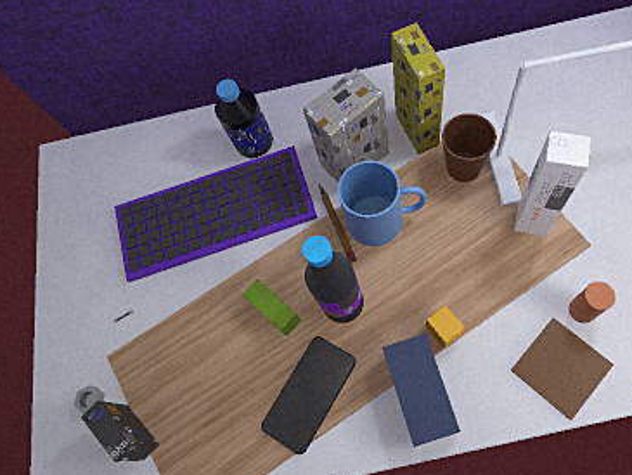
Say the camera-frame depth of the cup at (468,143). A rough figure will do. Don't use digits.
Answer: Eighty-two centimetres.
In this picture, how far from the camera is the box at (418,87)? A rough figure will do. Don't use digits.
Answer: Seventy centimetres.
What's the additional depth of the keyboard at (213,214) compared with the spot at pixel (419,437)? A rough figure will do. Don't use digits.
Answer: Twenty centimetres.
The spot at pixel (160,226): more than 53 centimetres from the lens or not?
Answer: Yes.
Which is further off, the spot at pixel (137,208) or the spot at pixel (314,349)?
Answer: The spot at pixel (137,208).
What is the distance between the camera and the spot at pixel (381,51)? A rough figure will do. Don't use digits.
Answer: One hundred four centimetres.
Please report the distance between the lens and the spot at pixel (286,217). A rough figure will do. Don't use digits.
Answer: Eighty-four centimetres.
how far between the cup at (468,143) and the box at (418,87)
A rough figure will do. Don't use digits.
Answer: Seventeen centimetres.
